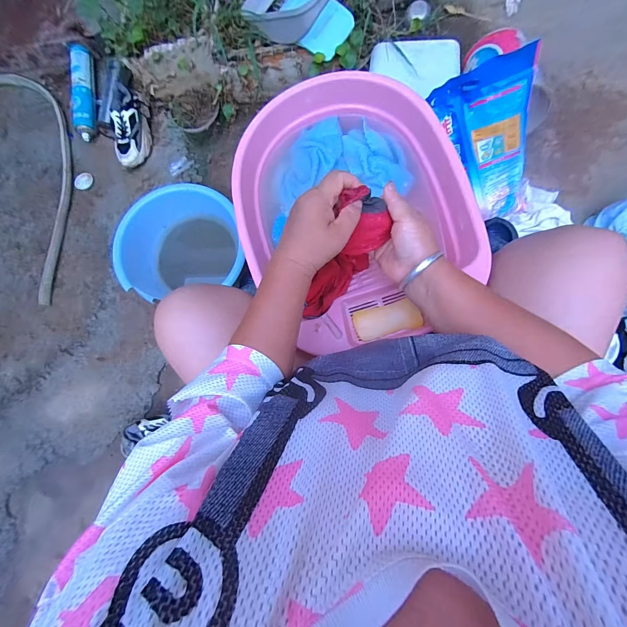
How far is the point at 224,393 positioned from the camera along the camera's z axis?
0.280 m

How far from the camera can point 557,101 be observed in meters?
0.865

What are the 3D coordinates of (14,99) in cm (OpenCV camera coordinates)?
(-101.6, -72.7, 105.5)

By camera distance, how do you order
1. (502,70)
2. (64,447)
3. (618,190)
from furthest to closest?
1. (64,447)
2. (618,190)
3. (502,70)

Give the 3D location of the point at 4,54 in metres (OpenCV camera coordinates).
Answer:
(-1.004, -0.843, 1.011)

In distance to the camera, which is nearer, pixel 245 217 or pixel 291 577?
pixel 291 577

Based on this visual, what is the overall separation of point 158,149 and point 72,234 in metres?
0.403

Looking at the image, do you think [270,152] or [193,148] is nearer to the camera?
[270,152]

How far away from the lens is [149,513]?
19.5 centimetres

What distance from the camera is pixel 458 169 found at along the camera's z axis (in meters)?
0.471

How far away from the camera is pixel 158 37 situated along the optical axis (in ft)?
2.717

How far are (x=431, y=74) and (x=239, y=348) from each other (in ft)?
2.816

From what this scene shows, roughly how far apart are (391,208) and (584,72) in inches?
38.50

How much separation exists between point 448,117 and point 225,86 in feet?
2.040

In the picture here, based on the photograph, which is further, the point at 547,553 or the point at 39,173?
the point at 39,173

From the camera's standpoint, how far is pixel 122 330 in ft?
3.138

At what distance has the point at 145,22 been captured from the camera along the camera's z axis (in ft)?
2.573

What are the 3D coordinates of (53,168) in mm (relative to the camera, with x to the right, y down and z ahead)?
(-844, -471, 1007)

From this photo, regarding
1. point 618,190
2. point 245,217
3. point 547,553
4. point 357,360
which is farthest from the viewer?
point 618,190

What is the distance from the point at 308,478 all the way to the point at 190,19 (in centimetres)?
111.1

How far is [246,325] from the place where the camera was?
0.321m

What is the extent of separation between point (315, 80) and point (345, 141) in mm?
105

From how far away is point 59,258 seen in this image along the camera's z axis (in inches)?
39.94
